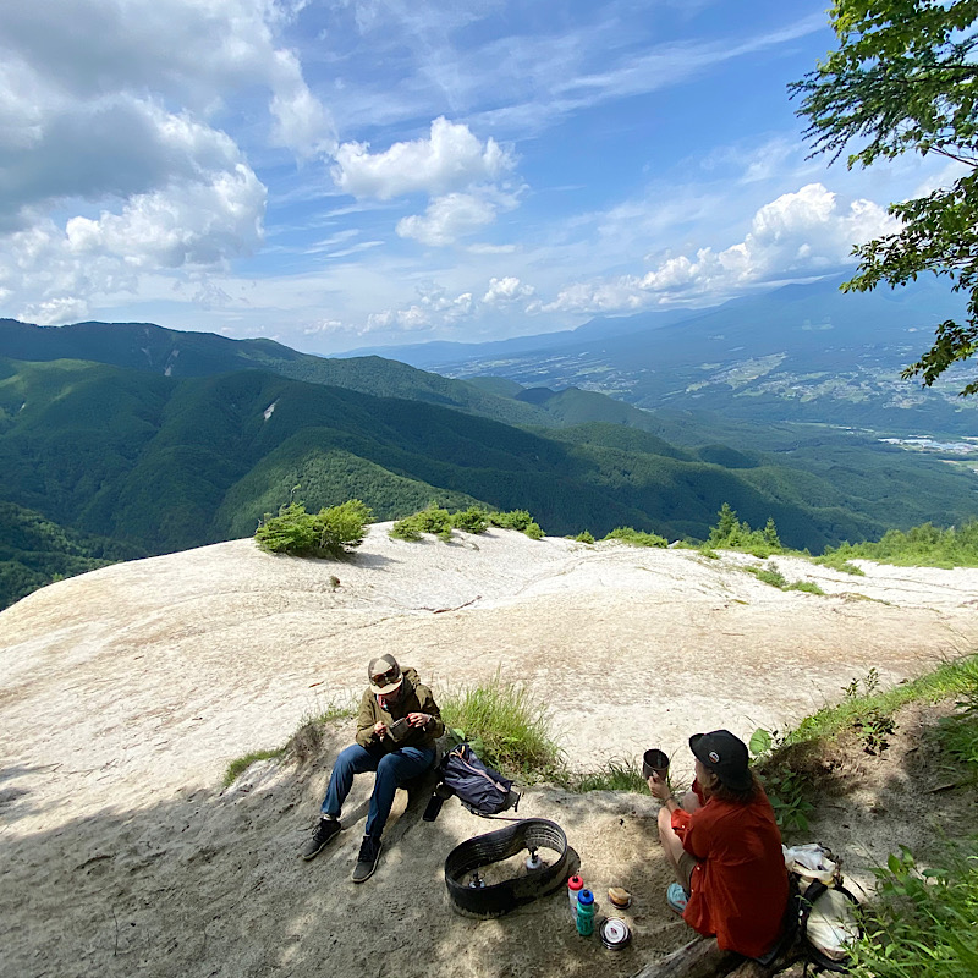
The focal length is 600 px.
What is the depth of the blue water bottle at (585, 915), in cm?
399.0
